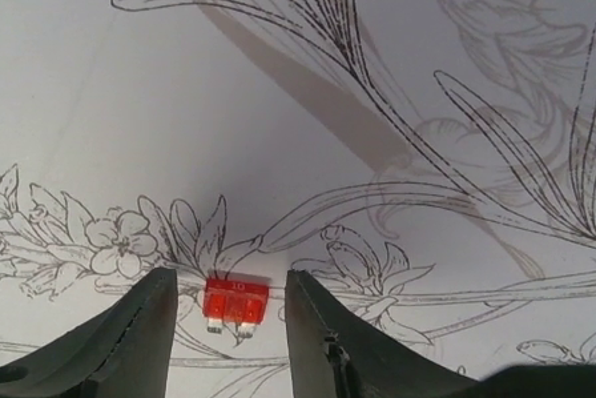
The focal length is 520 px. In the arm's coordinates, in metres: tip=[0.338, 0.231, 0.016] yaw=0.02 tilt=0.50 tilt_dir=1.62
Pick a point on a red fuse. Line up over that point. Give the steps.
Red fuse: pixel (236, 300)
Where the gripper would land: (219, 270)
Offset right in the picture ≈ 0.005 m
Offset up in the picture ≈ -0.009 m
Picture right, in the arm's axes = (cos(yaw), sin(yaw)) = (cos(0.02), sin(0.02)) = (1.000, 0.020)
Picture up, in the arm's axes = (-sin(yaw), cos(yaw)) = (-0.020, 1.000)
Move = offset right × picture right + offset up × picture up = 0.005 × (1.000, 0.020) + (-0.009) × (-0.020, 1.000) = (0.005, -0.009) m
Target = tip + move = (0.338, 0.231) + (0.005, -0.009) = (0.343, 0.222) m
Distance to move = √(0.005² + (-0.009)²) = 0.010 m
Already lined up (within 0.02 m)? 0.010 < 0.02, so yes
